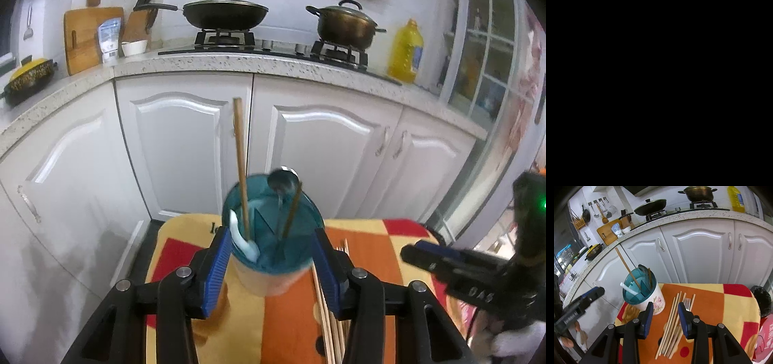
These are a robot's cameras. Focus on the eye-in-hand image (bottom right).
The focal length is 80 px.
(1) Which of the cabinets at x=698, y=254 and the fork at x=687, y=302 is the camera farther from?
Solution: The cabinets
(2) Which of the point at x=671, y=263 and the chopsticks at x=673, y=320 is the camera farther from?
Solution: The point at x=671, y=263
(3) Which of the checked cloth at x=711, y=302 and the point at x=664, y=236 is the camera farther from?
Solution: The point at x=664, y=236
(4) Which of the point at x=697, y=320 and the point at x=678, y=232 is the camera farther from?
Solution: The point at x=678, y=232
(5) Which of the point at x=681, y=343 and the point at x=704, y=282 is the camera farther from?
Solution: The point at x=704, y=282
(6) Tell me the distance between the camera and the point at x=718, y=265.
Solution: 49.3 centimeters
